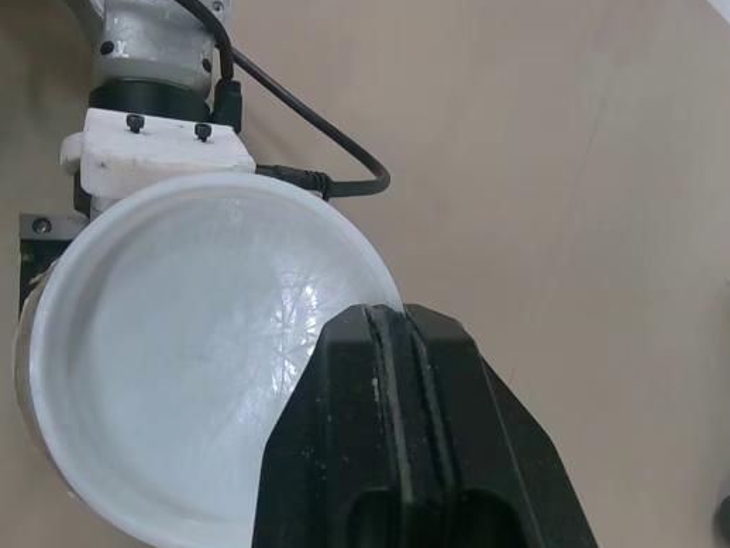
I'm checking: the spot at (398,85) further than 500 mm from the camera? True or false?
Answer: false
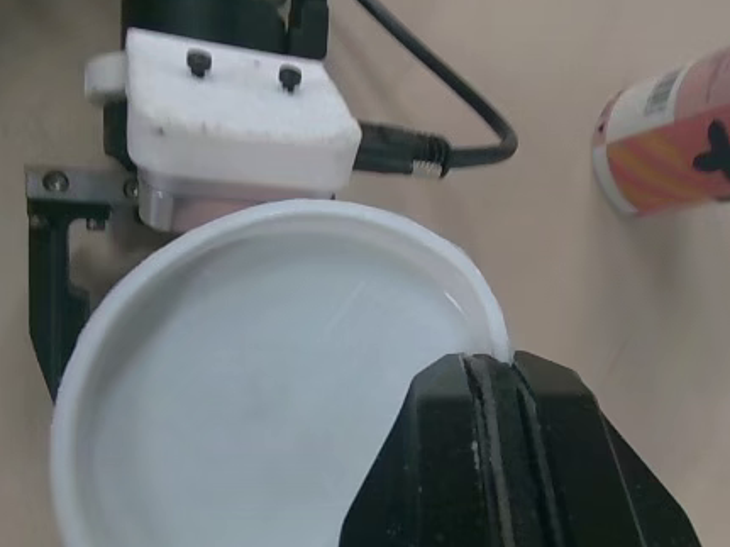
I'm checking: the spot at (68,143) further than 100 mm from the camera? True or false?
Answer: true
